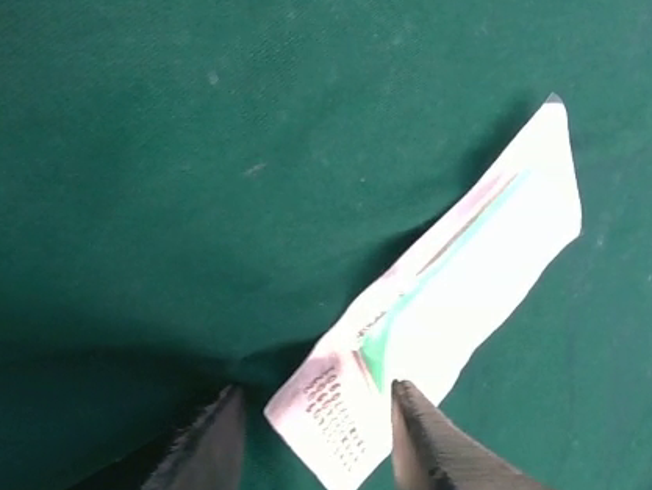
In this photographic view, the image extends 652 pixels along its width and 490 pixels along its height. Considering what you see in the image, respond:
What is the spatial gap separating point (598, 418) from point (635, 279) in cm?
7.6

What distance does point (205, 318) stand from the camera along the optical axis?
134 millimetres

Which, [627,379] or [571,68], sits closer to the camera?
[571,68]

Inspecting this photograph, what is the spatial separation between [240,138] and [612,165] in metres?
0.170

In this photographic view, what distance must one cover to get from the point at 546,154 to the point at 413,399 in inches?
4.25

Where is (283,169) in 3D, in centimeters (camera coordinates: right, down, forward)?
(-0.9, -1.6, 13.7)

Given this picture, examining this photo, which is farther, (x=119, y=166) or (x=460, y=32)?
(x=460, y=32)

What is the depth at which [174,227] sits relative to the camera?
0.406ft

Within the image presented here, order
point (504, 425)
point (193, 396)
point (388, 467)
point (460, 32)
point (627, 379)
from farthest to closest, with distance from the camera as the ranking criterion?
1. point (627, 379)
2. point (504, 425)
3. point (388, 467)
4. point (460, 32)
5. point (193, 396)

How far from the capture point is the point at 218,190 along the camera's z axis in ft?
0.419

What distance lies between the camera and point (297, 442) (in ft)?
0.518

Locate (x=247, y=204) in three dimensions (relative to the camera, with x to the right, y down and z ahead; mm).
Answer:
(-17, -9, 134)

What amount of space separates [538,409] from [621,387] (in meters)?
0.088

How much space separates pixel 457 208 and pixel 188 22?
0.093 metres

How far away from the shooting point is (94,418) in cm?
12.2

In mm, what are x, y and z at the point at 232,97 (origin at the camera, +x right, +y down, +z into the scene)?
(-19, -29, 125)

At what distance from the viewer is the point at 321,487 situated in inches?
6.77

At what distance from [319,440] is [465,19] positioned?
0.388 ft

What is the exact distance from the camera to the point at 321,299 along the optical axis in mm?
154

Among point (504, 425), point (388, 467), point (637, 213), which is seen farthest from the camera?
point (637, 213)

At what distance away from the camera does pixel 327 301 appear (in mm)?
156

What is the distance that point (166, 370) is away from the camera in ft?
0.426

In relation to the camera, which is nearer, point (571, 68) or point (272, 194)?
point (272, 194)
